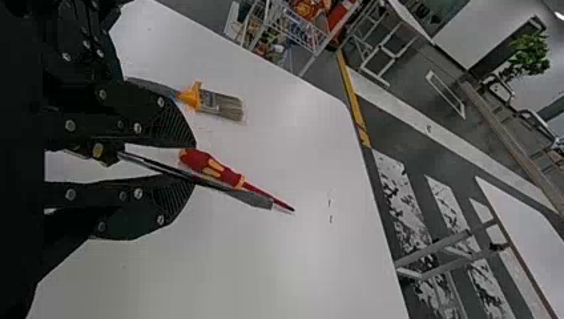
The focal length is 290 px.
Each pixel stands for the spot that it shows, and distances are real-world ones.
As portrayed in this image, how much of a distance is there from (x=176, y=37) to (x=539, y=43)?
26.523 ft

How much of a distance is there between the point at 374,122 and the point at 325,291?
2.59 meters

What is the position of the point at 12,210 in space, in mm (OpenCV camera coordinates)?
(-74, 14, 77)

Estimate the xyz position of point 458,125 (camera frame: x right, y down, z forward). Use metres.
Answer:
(2.772, -0.527, 4.636)

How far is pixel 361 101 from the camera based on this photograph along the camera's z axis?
2.96 m

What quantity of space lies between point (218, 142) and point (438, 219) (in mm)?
2384

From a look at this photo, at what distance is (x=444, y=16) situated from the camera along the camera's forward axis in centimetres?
660.1

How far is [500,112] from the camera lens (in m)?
6.44

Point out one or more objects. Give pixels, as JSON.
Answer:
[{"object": "shaft", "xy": [149, 164]}]

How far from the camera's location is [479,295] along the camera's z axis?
203.4 cm

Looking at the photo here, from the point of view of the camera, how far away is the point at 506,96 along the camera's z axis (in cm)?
672.7

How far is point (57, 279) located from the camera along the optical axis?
26.5 cm

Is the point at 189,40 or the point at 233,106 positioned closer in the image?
the point at 233,106

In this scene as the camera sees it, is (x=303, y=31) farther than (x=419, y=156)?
No

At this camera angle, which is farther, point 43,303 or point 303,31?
point 303,31

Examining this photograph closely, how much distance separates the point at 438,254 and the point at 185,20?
2165mm

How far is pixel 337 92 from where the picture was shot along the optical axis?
2786 mm

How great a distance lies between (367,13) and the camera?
355.1 cm
